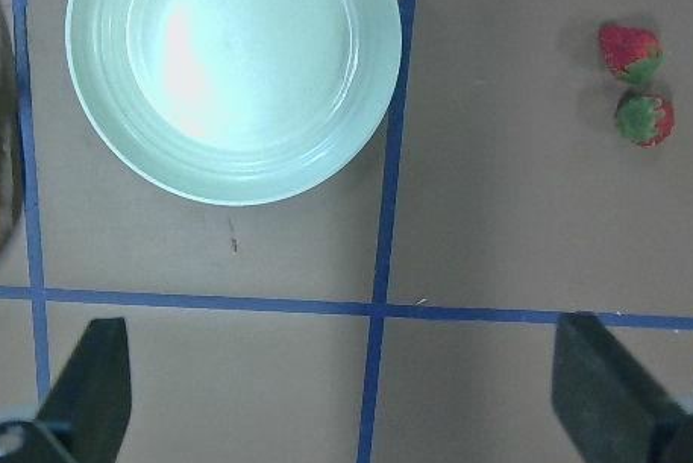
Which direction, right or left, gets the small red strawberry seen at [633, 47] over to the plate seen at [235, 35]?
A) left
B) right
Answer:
A) left
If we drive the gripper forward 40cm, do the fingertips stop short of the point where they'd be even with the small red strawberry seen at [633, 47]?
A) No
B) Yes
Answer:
A) No
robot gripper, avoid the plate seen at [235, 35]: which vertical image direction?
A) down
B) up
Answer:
A) down
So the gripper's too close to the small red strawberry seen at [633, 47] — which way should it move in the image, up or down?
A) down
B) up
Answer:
A) down
